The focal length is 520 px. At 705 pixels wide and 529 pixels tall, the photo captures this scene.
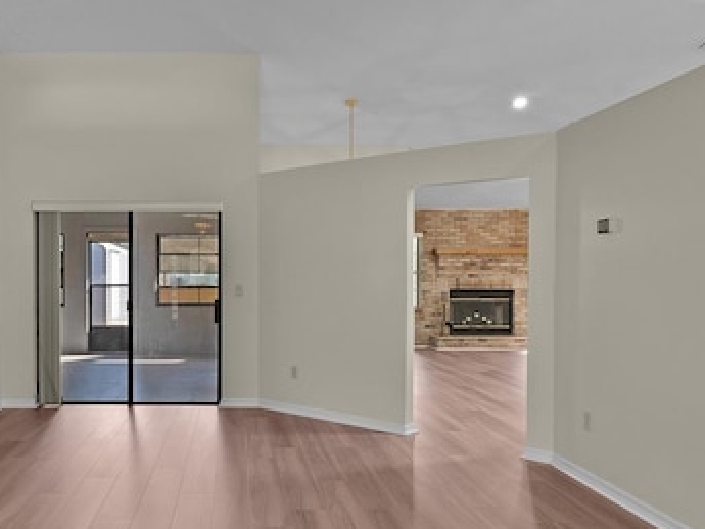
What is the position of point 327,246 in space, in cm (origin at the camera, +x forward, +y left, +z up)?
(488, 28, 16)

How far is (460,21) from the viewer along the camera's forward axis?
4.94 m

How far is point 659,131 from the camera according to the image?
10.5 feet

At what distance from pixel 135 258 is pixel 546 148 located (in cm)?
376

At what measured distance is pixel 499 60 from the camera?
18.6 feet

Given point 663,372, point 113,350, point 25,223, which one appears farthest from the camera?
point 113,350

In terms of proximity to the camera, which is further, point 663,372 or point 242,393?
point 242,393

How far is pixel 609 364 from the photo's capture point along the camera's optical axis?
11.5 ft

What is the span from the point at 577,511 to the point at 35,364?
15.1 ft

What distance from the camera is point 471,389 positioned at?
22.1 feet

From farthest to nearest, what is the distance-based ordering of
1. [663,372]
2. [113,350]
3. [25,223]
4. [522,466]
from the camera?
[113,350]
[25,223]
[522,466]
[663,372]

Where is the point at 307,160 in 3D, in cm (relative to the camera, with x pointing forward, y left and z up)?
(821, 78, 161)

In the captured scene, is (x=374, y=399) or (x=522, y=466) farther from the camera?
(x=374, y=399)

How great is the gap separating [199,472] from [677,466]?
2651 mm

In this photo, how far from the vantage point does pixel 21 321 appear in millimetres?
4589

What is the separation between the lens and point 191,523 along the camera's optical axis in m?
2.54

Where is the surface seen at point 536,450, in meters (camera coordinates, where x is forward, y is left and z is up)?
(4.00, -1.25, -1.34)

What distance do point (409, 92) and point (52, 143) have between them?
12.9 feet

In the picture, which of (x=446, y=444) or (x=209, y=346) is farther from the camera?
(x=209, y=346)

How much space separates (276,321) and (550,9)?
3.58 m

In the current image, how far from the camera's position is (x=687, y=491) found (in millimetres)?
2929

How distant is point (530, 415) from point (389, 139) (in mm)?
4957

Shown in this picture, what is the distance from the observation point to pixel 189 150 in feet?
16.6
